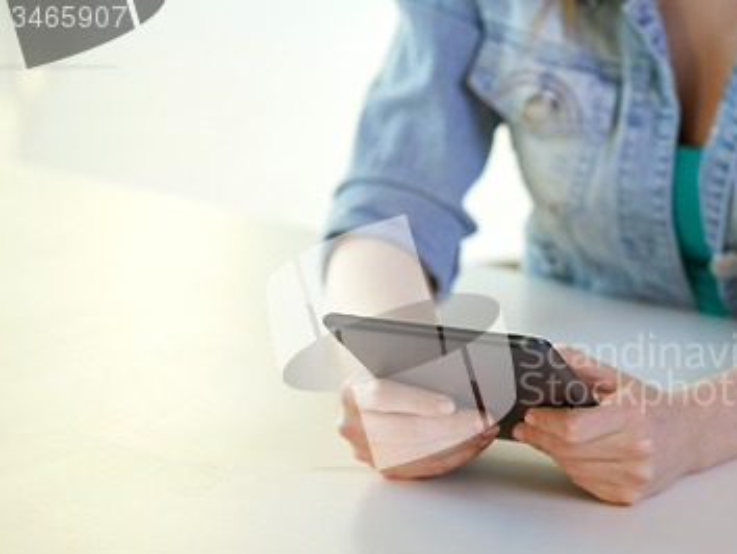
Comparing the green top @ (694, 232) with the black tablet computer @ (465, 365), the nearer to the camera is the black tablet computer.
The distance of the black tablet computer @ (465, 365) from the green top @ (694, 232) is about 14 in.
